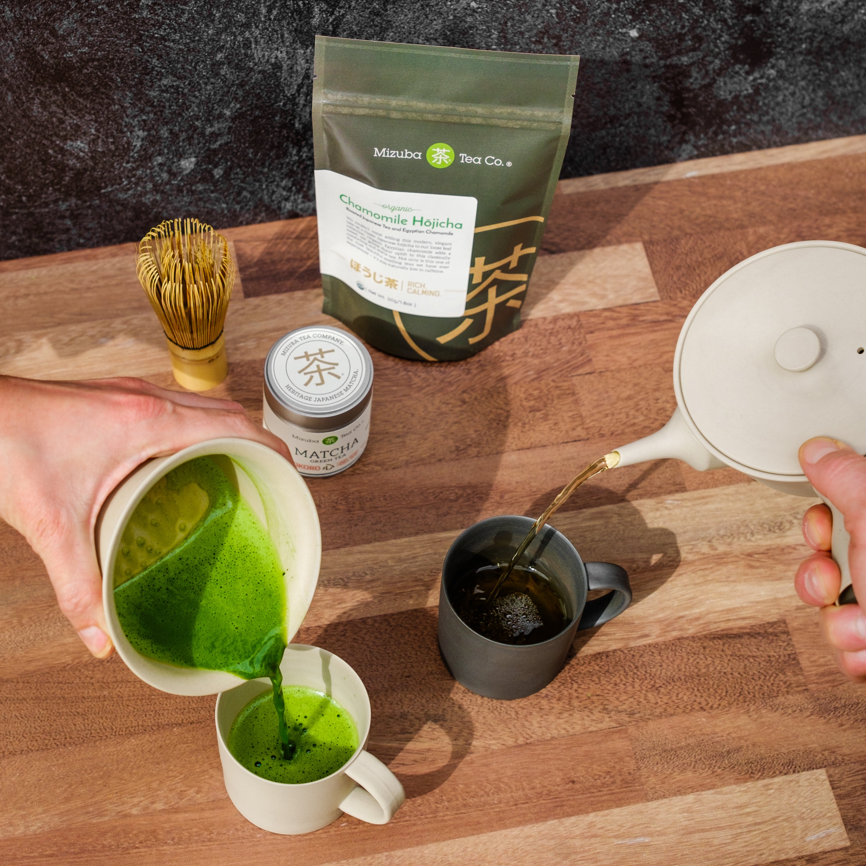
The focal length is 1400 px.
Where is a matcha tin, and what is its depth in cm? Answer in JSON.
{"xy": [319, 397], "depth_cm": 82.0}
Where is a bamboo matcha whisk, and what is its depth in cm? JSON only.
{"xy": [189, 297], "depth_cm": 81.8}
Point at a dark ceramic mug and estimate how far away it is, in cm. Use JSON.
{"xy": [531, 657], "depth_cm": 76.1}
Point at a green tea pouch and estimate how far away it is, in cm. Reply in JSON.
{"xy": [435, 187], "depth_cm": 83.1}
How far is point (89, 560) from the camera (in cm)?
67.4
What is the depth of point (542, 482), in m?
0.887
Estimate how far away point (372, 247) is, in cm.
86.3
